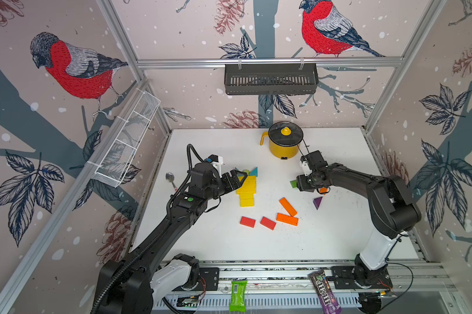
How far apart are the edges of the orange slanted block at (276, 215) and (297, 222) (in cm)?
9.2
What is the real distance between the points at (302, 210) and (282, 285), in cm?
29.4
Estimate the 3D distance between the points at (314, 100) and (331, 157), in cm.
32.2
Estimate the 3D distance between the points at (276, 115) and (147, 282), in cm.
97.9
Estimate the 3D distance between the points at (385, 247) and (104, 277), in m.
0.649
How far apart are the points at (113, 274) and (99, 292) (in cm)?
4.6
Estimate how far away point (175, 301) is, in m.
0.710
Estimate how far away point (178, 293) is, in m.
0.727
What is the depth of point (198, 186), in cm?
62.2
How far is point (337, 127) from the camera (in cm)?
126.8
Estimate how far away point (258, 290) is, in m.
0.728
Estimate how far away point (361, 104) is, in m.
1.148
